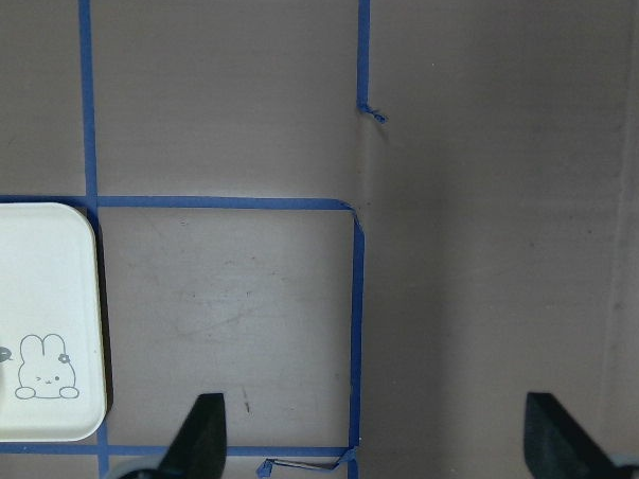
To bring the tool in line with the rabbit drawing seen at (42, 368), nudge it left.
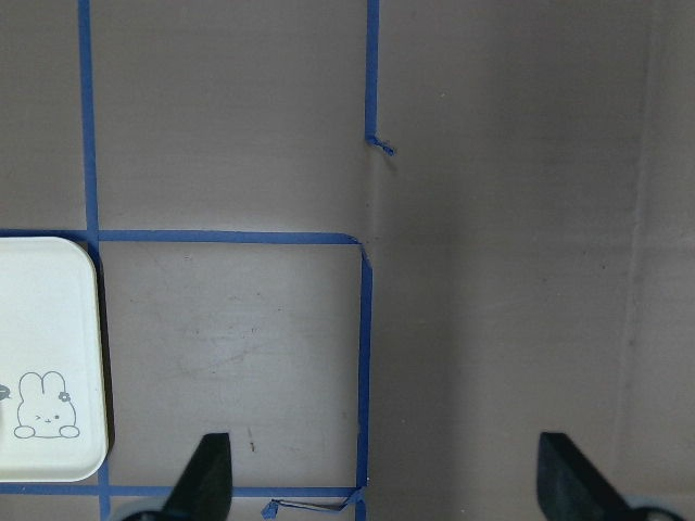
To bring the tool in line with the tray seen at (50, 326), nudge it left.
